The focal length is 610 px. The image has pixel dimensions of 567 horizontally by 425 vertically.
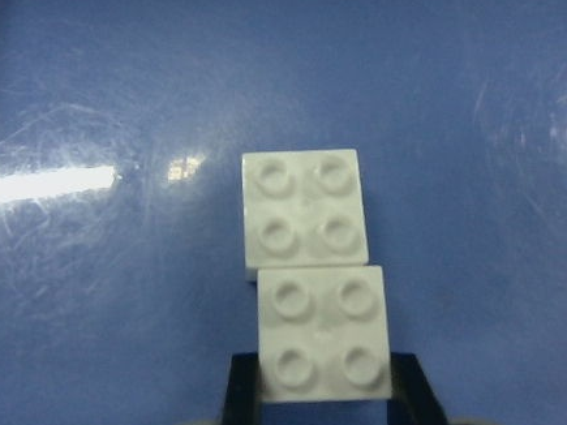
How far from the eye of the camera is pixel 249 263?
0.508 feet

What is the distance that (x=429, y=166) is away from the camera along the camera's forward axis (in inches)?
7.39

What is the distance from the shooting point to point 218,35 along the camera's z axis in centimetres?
19.7

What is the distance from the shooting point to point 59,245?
0.173 metres

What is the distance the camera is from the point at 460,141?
0.626 ft

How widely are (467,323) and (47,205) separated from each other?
0.125 m

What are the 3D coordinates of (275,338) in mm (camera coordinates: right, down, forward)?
(-2, 30, 149)

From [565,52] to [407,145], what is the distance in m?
0.067

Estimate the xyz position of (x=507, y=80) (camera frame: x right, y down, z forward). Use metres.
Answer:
(0.074, -0.044, 0.199)

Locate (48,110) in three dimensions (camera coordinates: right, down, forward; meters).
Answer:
(-0.073, -0.032, 0.186)

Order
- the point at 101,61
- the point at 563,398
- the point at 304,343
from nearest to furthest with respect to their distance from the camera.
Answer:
the point at 304,343
the point at 563,398
the point at 101,61

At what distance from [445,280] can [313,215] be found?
0.047 m

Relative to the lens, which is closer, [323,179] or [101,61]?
[323,179]

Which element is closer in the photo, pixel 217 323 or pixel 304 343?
pixel 304 343

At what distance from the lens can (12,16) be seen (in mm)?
195

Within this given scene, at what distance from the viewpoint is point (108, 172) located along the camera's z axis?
18.1 cm

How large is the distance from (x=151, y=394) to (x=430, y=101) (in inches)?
4.79

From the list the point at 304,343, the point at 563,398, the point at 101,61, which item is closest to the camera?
the point at 304,343

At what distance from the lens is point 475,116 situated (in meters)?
0.194

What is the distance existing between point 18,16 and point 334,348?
14.7 centimetres

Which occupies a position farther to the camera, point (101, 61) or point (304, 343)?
point (101, 61)

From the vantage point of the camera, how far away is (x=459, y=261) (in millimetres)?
179

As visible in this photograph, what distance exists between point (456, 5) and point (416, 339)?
115mm
